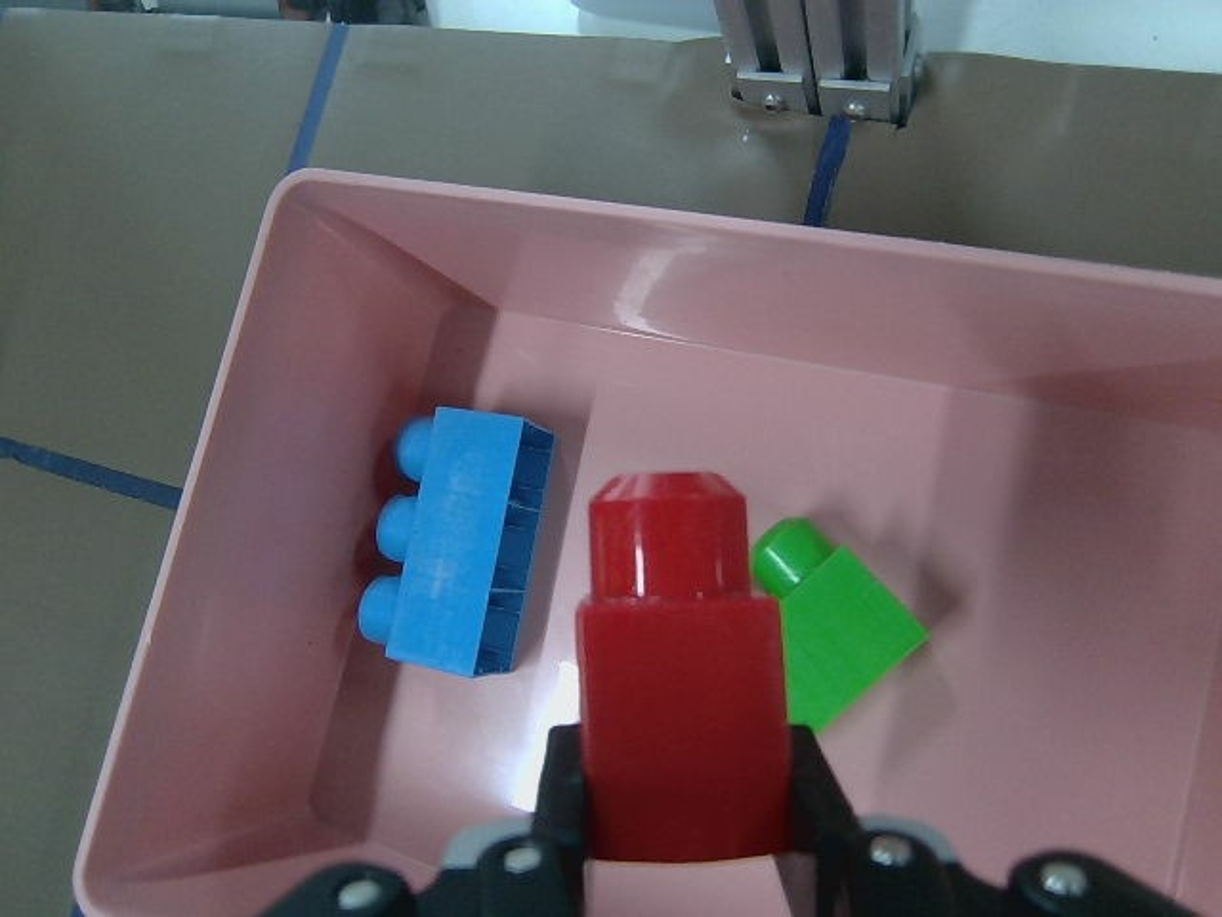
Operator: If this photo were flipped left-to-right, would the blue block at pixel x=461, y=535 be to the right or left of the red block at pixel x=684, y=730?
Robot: right
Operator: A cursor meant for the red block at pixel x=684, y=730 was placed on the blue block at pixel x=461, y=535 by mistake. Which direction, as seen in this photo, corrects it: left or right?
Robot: right
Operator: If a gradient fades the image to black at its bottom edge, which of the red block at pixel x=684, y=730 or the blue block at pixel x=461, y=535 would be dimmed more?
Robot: the red block
